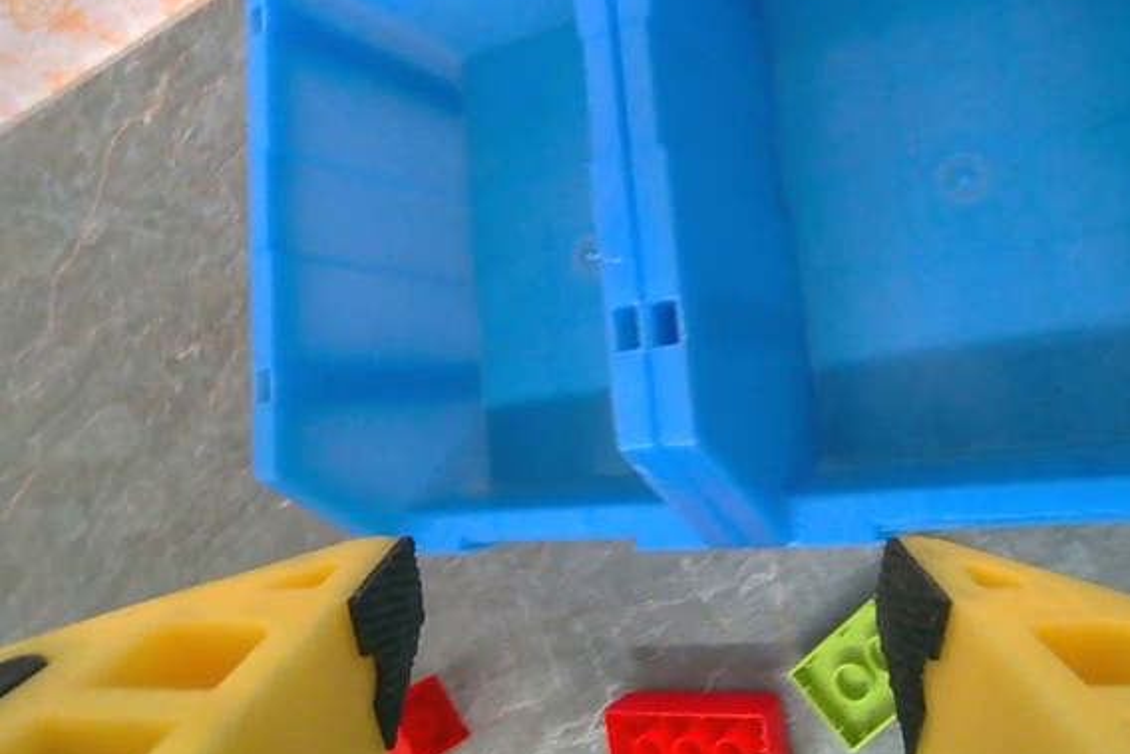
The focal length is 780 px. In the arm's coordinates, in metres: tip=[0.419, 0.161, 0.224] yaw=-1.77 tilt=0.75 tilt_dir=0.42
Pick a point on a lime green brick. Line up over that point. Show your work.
Lime green brick: pixel (842, 679)
Going straight down, the gripper lands at: (915, 456)
Error right in the image: about -0.029 m
Error up in the image: about -0.078 m
Image right, in the arm's axes = (cos(yaw), sin(yaw)) = (cos(-1.77), sin(-1.77)) = (-0.198, -0.980)
Image up, in the arm's axes = (-sin(yaw), cos(yaw)) = (0.980, -0.198)
Move = error right * image right + error up * image up = -0.029 * (-0.198, -0.980) + (-0.078) * (0.980, -0.198) = (-0.071, 0.044) m
Goal = tip + move = (0.419, 0.161) + (-0.071, 0.044) = (0.348, 0.205) m
Distance to move = sqrt((-0.071)^2 + 0.044^2) = 0.084 m
Lined up already (within 0.02 m)? 0.084 >= 0.02, so no
